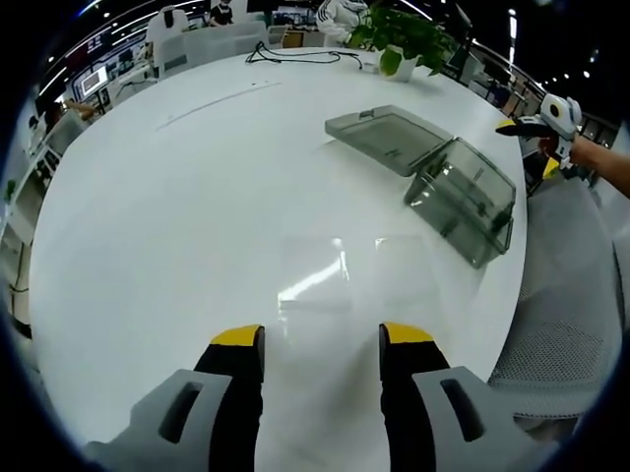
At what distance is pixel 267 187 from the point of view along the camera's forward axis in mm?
193

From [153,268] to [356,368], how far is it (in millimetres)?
180

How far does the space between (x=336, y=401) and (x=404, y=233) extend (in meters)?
0.150

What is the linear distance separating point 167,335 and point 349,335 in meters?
0.136

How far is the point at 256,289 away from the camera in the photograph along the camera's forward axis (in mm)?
141

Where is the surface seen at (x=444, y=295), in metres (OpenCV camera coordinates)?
(0.108, 0.052, 0.151)

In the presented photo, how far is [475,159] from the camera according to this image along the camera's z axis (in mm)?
221

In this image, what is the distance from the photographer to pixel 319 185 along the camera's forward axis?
200mm

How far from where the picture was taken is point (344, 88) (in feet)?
1.245

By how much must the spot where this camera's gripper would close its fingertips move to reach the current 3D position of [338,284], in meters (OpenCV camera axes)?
(0.010, -0.022, 0.034)

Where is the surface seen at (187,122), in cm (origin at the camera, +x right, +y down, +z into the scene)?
(-22.4, -19.1, 26.1)

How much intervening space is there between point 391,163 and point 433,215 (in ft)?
0.213

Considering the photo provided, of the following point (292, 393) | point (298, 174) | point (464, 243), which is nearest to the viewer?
point (292, 393)

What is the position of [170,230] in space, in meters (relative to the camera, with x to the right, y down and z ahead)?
(-0.137, -0.004, 0.156)

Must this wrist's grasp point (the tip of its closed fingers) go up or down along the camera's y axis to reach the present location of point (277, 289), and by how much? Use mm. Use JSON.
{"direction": "up", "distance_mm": 20}

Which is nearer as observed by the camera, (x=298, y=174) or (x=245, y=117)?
(x=298, y=174)

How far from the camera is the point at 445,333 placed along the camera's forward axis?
0.436 ft

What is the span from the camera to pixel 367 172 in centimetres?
21.9

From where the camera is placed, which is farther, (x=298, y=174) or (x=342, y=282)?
(x=298, y=174)

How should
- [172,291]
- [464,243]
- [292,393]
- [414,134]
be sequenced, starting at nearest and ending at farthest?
[292,393]
[172,291]
[464,243]
[414,134]

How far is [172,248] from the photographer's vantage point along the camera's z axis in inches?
5.82

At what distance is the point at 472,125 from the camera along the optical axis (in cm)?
41.8

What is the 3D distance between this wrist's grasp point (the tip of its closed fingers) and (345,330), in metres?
0.023

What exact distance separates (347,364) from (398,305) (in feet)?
0.192

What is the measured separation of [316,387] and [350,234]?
12.3cm

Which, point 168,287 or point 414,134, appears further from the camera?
point 414,134

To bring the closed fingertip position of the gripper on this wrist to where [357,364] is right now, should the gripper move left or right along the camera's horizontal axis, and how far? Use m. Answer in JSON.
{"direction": "right", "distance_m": 0.022}
